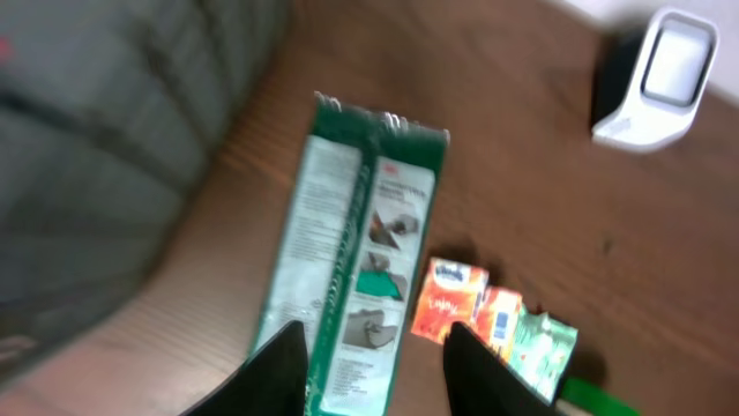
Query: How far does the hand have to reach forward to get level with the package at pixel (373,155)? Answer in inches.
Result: Something like 11.5 inches.
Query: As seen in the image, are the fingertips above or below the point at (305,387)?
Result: The fingertips appear above the point at (305,387) in the image.
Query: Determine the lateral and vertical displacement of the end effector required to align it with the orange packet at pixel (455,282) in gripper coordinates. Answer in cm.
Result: Go 7.9 centimeters to the right and 14.7 centimeters down.
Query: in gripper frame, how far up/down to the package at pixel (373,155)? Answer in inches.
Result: The up/down offset of the package at pixel (373,155) from the tool axis, in the gripper frame, is 1.8 inches down.
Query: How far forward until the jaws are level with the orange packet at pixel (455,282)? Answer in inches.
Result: That'd be 8.6 inches.
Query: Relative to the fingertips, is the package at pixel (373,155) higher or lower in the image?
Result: The package at pixel (373,155) is higher in the image.
